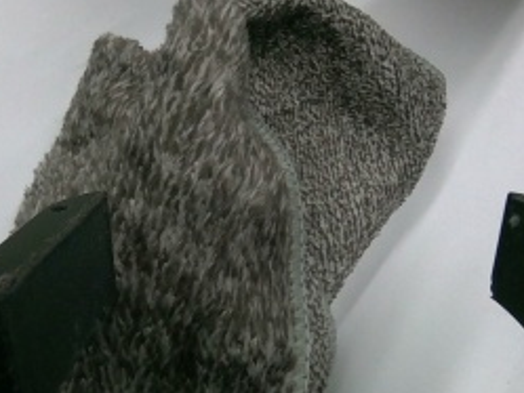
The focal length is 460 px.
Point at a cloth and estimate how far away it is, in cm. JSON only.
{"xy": [238, 204], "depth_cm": 11.2}
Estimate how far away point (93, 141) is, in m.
0.143
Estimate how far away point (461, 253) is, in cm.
16.9
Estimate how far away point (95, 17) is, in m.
0.222
